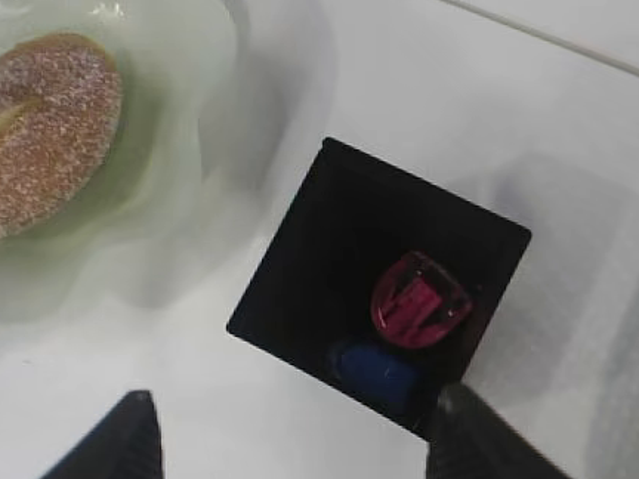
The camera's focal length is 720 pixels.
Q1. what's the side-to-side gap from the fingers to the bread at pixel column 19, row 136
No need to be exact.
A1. 11 centimeters left

